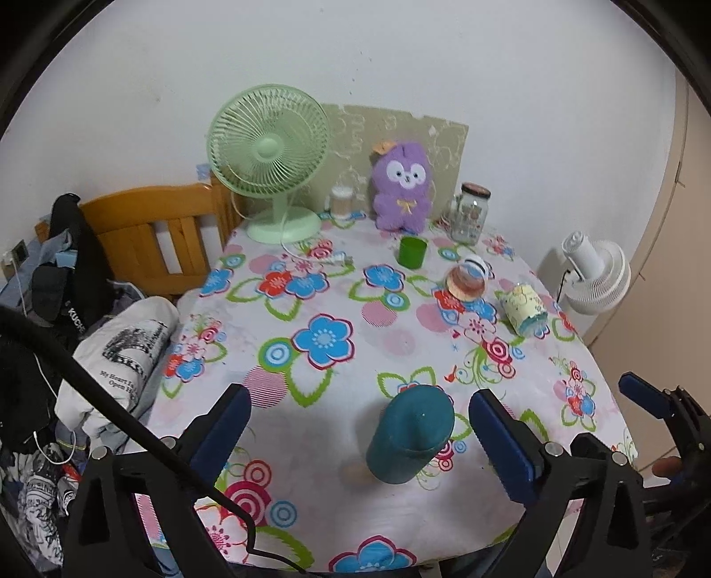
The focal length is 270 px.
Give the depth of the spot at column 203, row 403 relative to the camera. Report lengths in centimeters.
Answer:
Maybe 27.8 centimeters.
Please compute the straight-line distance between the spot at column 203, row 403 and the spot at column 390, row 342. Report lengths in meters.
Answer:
0.262 meters or so.
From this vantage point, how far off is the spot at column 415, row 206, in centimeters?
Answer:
Somewhere near 58.8 centimeters.
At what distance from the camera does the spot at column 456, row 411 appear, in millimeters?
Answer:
303 millimeters or so.
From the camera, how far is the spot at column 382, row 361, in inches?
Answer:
Close to 13.9 inches.
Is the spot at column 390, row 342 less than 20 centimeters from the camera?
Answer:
No.
